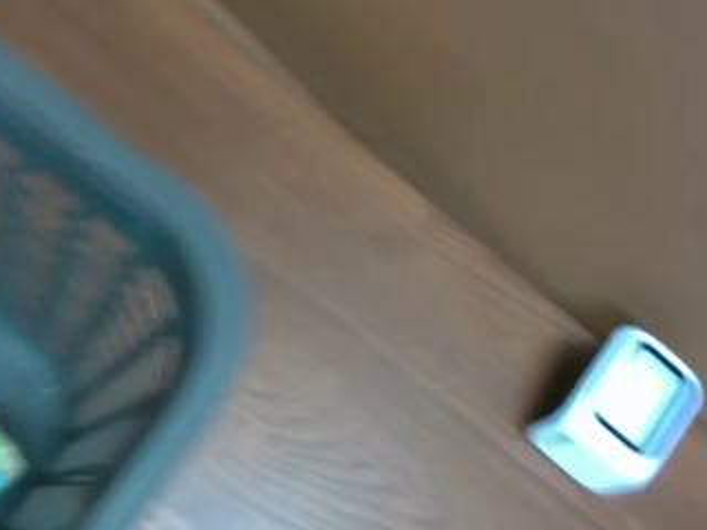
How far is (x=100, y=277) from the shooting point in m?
0.361

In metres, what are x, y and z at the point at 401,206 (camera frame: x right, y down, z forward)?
(0.045, -0.058, 0.711)

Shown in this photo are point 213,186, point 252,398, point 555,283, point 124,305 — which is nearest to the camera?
point 124,305

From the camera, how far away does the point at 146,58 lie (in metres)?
0.643

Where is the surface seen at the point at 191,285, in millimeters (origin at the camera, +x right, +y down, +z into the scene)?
(-69, 9, 301)

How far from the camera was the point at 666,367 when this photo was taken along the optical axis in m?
0.660

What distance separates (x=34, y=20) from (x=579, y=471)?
0.632m

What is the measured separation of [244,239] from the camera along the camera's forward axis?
0.626m

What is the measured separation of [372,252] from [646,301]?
25.8 centimetres

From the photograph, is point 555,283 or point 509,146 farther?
point 555,283

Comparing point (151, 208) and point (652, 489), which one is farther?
point (652, 489)

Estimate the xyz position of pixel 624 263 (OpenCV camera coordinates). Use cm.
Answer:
(24.4, -0.2, 67.4)

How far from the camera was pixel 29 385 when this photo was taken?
1.591 feet

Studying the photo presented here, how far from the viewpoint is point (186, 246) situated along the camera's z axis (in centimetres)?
29.9

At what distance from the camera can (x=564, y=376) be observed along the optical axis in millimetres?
725

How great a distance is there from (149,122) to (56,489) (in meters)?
0.338

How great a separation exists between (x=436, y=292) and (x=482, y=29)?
0.246 m

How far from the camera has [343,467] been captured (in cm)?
59.7

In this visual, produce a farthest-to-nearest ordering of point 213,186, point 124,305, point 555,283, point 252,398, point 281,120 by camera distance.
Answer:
point 555,283
point 281,120
point 213,186
point 252,398
point 124,305

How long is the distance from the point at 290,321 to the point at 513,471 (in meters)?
0.242

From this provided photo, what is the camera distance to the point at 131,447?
0.291m

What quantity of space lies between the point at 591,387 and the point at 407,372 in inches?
6.17

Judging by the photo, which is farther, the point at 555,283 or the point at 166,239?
the point at 555,283
